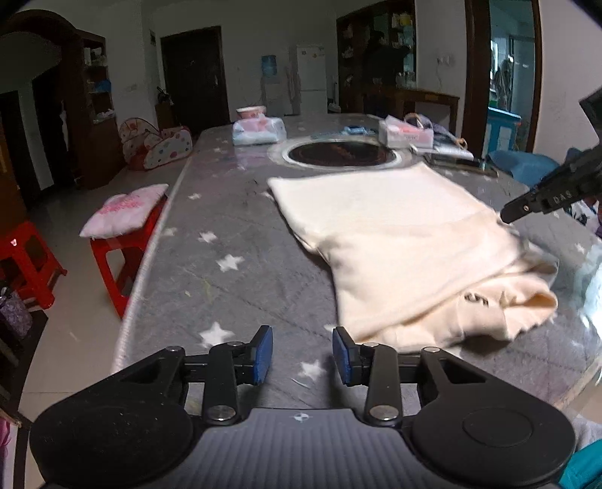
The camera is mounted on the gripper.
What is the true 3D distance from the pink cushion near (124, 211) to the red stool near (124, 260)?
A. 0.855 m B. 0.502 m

B

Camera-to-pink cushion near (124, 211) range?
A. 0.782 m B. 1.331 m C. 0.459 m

A

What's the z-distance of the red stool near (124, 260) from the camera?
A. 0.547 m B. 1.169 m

B

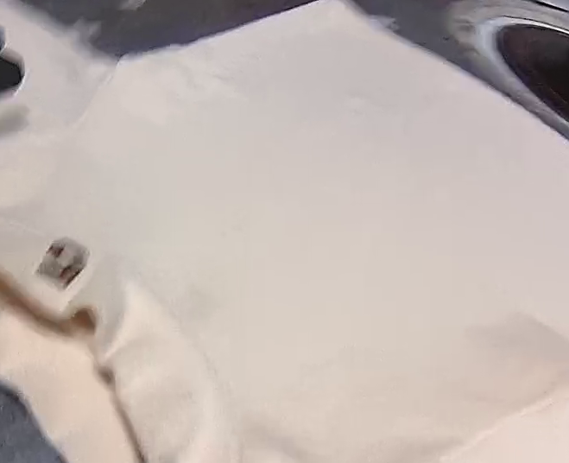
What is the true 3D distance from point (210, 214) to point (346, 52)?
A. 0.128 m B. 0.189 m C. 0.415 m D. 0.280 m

B

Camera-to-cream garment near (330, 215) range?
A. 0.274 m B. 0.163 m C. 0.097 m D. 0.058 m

A

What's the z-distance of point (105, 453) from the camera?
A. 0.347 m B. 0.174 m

B

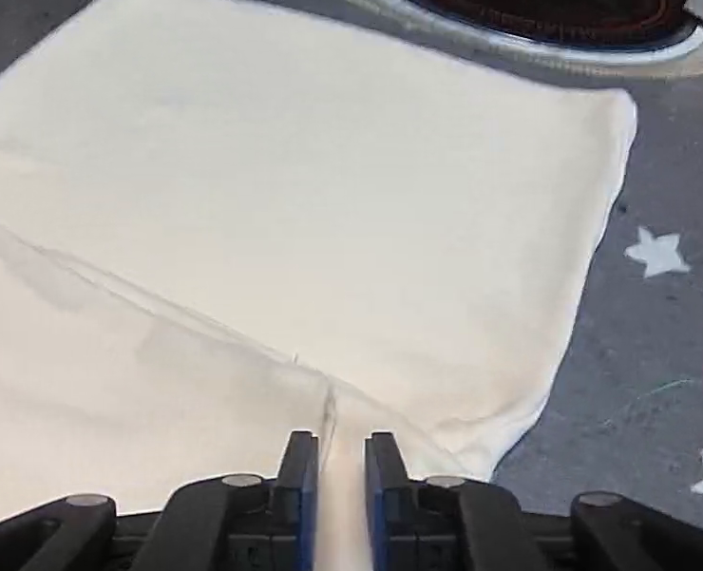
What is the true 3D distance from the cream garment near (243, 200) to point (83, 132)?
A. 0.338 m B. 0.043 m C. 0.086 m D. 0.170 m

C

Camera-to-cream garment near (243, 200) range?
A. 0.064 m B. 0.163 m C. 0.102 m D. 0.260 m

D

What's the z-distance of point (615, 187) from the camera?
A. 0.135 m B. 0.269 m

B

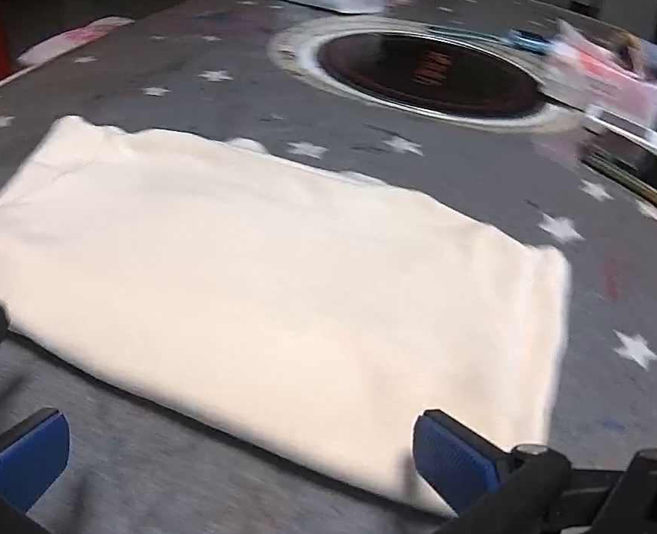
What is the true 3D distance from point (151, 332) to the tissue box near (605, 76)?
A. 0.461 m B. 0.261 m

A

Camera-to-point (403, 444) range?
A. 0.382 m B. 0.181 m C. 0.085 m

B

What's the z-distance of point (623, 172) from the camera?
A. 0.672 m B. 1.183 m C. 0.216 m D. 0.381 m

D

